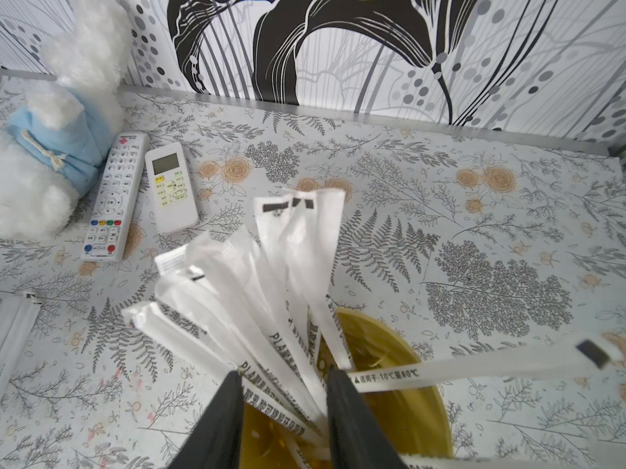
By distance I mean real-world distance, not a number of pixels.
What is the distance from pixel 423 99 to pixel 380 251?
229mm

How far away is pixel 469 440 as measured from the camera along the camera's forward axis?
27.0cm

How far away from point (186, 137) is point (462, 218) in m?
0.400

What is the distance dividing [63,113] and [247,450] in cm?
33.6

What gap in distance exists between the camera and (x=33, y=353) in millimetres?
272

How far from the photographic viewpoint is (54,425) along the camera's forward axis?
9.81 inches

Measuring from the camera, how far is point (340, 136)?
0.395 metres

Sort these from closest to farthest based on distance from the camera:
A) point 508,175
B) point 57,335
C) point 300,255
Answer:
1. point 300,255
2. point 57,335
3. point 508,175

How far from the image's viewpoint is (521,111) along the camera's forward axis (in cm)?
39.9

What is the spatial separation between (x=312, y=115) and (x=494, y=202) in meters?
0.274

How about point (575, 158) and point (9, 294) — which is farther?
point (575, 158)

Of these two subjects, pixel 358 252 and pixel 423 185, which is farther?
pixel 423 185

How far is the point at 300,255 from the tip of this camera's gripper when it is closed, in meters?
0.045

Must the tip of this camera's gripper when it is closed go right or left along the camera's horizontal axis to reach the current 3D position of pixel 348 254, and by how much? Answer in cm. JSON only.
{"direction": "right", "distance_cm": 5.1}

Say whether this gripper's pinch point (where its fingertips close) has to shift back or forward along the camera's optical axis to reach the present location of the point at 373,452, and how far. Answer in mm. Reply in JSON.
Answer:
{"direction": "back", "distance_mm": 33}

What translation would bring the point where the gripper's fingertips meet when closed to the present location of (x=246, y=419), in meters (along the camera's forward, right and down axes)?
(0.055, -0.030, 0.050)

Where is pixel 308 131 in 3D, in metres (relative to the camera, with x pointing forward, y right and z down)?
(0.396, -0.009, -0.144)

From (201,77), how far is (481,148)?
17.23 inches

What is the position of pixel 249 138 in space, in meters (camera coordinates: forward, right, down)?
(0.390, -0.098, -0.136)

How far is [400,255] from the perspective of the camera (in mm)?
333

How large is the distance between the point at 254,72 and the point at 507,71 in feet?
1.109

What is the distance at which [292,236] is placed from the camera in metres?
0.102

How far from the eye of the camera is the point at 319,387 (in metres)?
0.146

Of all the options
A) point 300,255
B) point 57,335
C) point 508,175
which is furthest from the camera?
point 508,175

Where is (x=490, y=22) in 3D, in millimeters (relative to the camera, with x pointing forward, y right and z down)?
(316, 195, -221)

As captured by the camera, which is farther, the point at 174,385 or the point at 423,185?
the point at 423,185

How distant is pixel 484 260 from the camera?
33.5 centimetres
